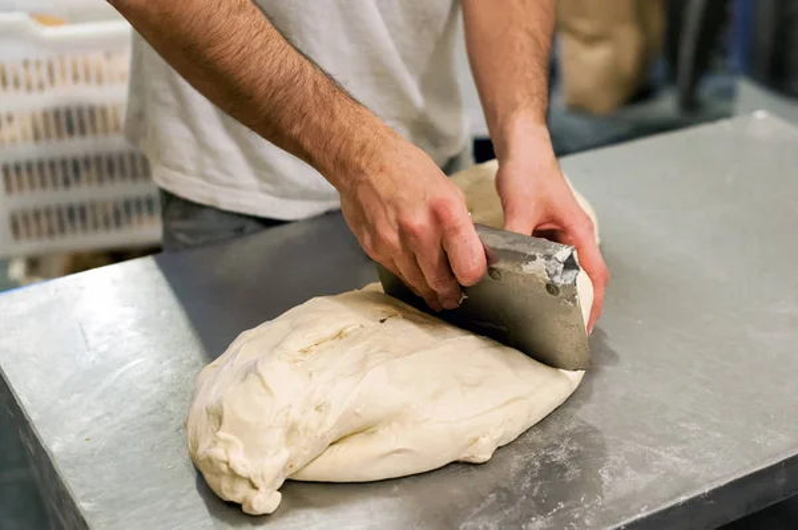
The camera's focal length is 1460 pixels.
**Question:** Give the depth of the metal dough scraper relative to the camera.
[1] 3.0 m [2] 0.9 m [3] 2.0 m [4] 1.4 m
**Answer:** 4

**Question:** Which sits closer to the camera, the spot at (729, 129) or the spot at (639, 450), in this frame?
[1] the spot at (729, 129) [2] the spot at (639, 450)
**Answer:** 2

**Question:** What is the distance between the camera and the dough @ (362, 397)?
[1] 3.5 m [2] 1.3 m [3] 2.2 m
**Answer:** 2

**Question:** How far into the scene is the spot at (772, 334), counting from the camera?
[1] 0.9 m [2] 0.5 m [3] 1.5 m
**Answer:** 3

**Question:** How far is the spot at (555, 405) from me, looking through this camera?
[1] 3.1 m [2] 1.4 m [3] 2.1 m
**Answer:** 2

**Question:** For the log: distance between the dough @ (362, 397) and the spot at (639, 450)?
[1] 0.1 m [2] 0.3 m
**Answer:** 2

